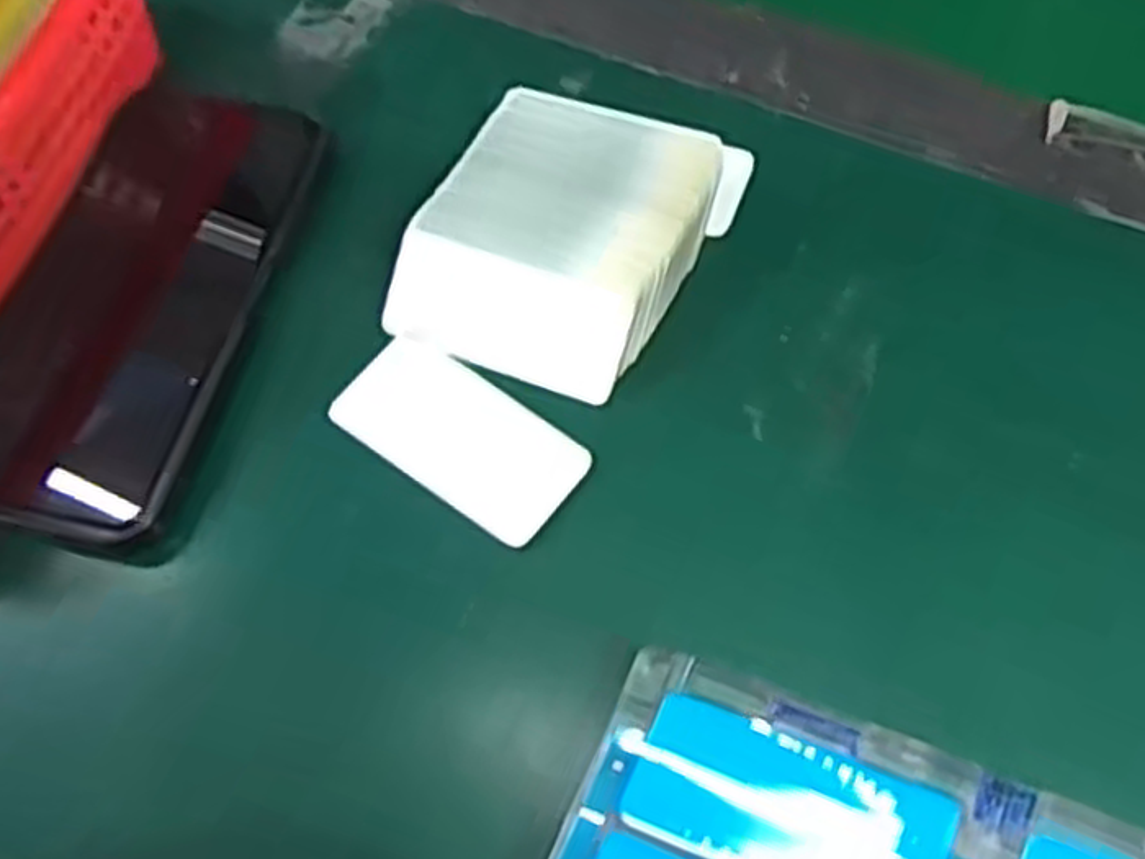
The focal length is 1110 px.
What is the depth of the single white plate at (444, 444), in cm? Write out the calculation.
Edges: (363, 370), (561, 508)
True size ≈ 7.7 cm
Size in pixels = √((561 − 363)² + (508 − 370)²) = 241 px
Distance = focal length × true size ÷ size in pixels = 1110 × 7.7 ÷ 241 = 35.5 cm
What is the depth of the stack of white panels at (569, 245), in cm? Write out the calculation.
Edges: (426, 198), (680, 290)
True size ≈ 9.1 cm
Size in pixels = √((680 − 426)² + (290 − 198)²) = 270 px
Distance = focal length × true size ÷ size in pixels = 1110 × 9.1 ÷ 270 = 37.4 cm
